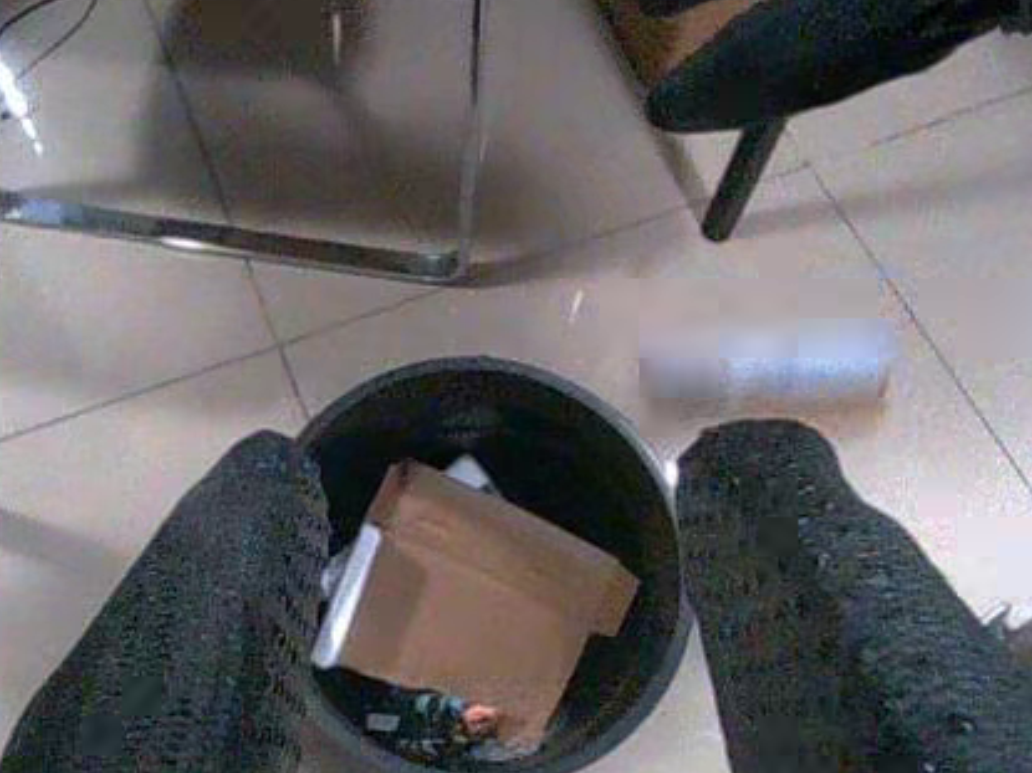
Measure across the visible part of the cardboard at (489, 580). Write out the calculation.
True size ≈ 13.5 cm
Edges: (438, 690), (522, 509)
Size in the image = √((522 - 438)² + (690 - 509)²) = 200 px
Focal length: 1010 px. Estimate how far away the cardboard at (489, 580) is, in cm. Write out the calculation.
Distance = focal length · true size / size in the image = 1010 · 13.5 / 200 = 68.2 cm
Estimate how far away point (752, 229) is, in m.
0.95
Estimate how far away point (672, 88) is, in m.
0.26
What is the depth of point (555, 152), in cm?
98.3
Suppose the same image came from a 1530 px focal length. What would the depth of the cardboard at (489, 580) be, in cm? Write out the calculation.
Distance = focal length · true size / size in the image = 1530 · 13.5 / 200 = 103.3 cm
